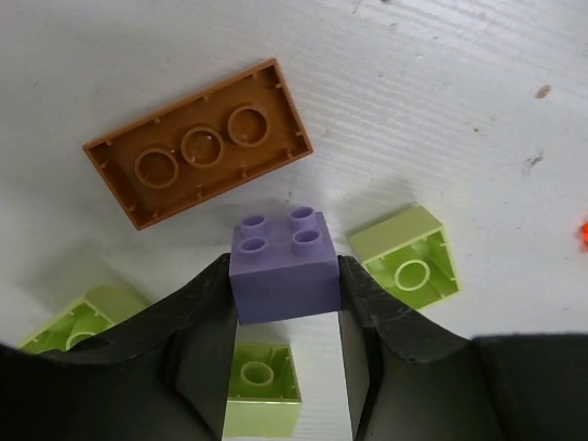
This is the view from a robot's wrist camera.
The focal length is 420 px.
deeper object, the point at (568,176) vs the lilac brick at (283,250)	The point at (568,176).
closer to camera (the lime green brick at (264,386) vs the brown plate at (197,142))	The brown plate.
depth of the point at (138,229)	14 cm.
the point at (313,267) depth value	13 cm.
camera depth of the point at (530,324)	20 cm.
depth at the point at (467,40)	14 cm.
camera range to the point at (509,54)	15 cm.
